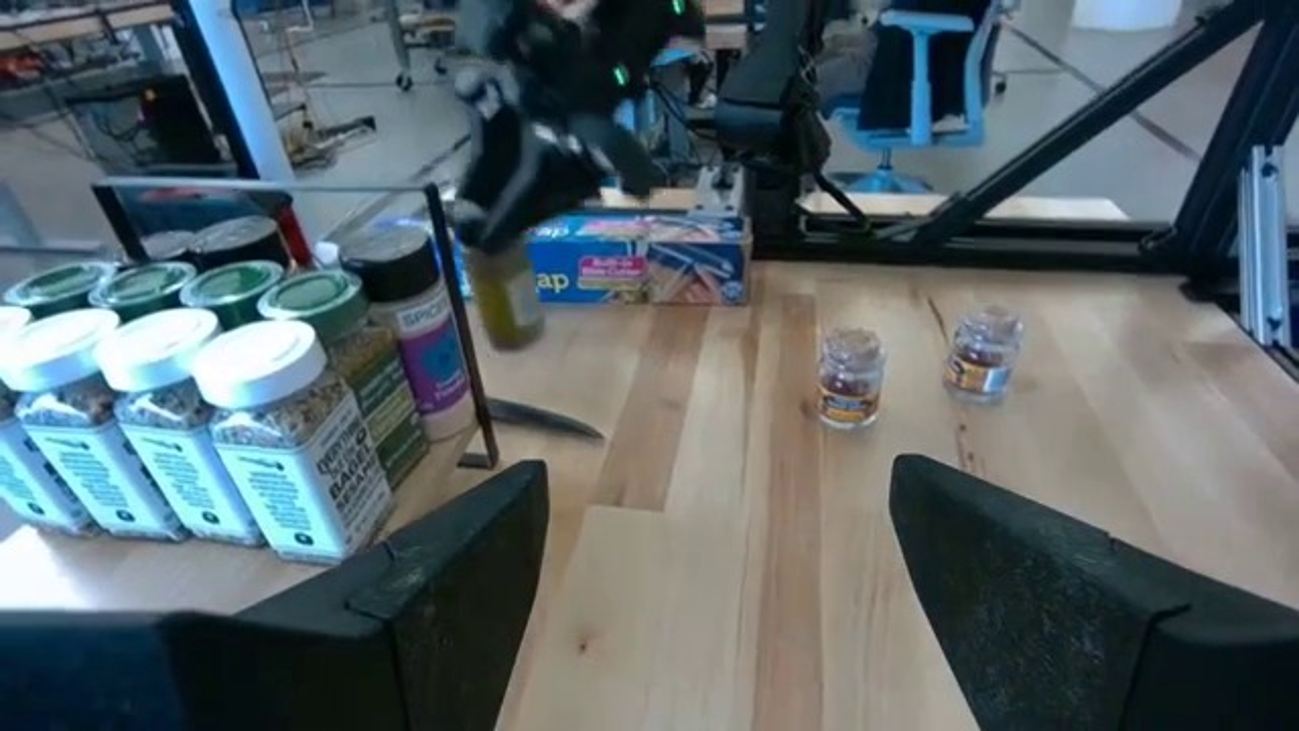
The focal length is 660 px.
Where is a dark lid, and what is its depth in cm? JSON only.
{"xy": [390, 256], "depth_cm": 30.6}
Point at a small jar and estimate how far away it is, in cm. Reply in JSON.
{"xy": [849, 348], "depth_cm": 40.6}
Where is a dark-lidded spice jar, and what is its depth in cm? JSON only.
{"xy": [228, 291], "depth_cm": 29.6}
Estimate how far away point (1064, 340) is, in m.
0.495
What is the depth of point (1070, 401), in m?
0.436
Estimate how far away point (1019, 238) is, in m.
0.602
